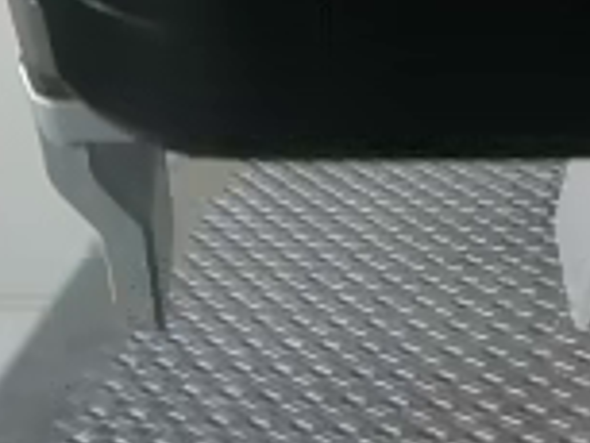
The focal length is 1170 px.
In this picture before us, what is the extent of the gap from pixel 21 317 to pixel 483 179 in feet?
4.248

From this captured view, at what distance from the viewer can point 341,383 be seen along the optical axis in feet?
1.792

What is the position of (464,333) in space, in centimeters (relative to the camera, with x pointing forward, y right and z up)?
(56.8, 8.2, -5.4)

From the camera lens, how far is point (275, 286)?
0.625 m

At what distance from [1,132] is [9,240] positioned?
0.190m

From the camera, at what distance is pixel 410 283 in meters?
0.611

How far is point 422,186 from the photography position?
699 millimetres

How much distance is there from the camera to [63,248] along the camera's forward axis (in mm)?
1775

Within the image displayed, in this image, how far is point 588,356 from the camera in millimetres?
541

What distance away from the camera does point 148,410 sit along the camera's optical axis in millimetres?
546

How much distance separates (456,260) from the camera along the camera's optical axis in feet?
2.050

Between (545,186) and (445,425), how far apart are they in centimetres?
21.6

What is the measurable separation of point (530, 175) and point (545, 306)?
13.3 cm

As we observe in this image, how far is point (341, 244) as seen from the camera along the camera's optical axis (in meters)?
0.653

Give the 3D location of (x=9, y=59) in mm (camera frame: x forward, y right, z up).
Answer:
(1625, -394, 224)

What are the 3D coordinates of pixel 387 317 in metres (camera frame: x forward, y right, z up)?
(0.587, 0.046, -0.048)
